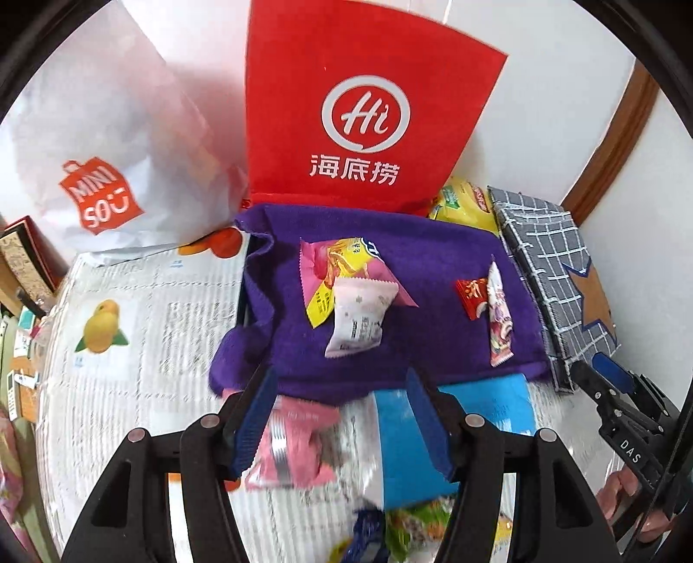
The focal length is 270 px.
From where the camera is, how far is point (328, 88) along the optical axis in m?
0.18

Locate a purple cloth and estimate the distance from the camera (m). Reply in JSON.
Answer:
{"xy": [433, 260], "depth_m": 0.324}

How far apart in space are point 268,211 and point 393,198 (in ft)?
0.47

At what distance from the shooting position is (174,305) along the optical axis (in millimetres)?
237

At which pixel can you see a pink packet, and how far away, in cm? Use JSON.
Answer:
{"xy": [294, 442], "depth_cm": 14.4}

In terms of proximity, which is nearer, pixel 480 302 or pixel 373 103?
pixel 373 103

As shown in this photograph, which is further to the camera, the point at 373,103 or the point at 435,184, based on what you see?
the point at 435,184

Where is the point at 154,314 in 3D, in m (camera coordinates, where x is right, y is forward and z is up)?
(-0.193, 0.227, -0.014)

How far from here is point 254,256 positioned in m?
0.23

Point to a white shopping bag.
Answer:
(108, 150)

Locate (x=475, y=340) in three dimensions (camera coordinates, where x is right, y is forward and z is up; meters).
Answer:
(0.152, 0.273, -0.044)

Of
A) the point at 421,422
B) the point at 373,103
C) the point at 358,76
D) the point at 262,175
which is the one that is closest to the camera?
the point at 421,422

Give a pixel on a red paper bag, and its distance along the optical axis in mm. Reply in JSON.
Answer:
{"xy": [359, 112], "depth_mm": 201}

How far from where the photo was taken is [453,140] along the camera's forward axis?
0.735 feet

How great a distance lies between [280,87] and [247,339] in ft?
0.71

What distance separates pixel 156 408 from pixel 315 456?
0.15 m

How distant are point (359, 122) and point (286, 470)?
288 millimetres

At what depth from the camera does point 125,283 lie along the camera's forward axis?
0.24m

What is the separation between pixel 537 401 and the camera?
0.813ft

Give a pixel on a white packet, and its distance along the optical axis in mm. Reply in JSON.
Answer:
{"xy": [361, 318], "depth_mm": 211}

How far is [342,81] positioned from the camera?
6.77 inches

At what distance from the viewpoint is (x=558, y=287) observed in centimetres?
32.4
